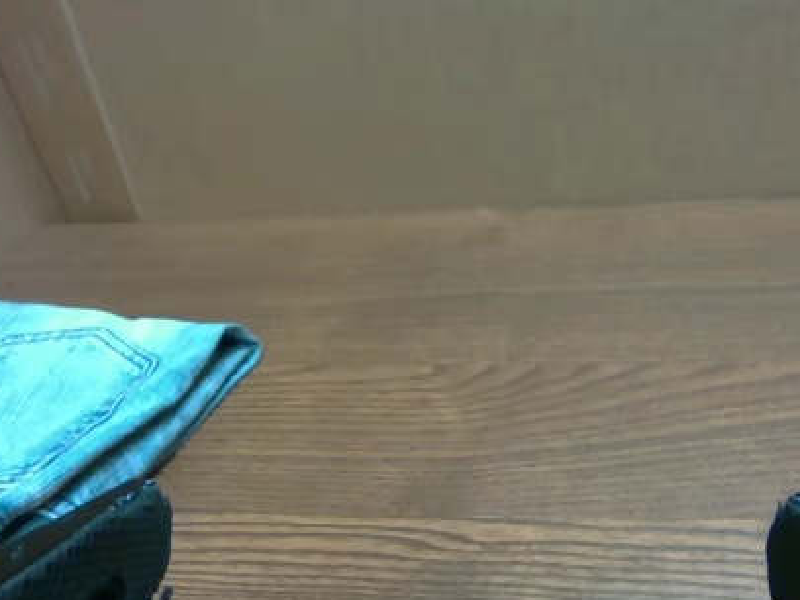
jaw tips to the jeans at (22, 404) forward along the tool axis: 22.1 cm
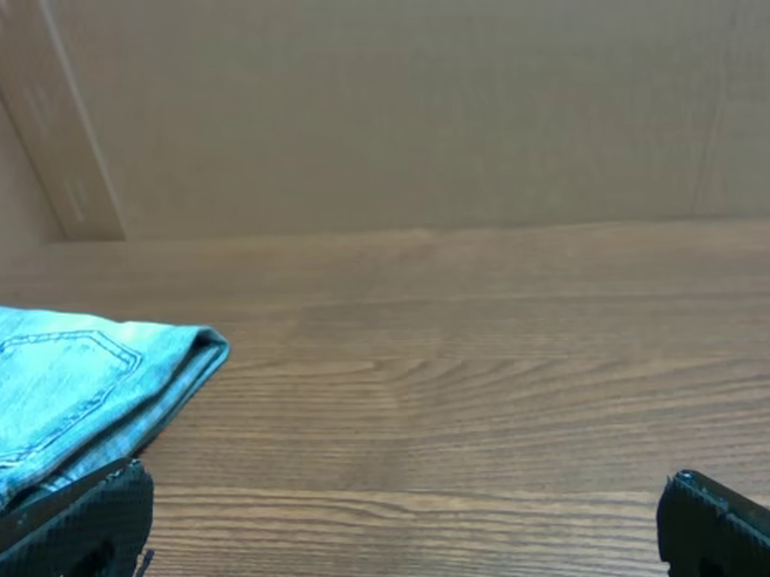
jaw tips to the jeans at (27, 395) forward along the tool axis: 22.1 cm
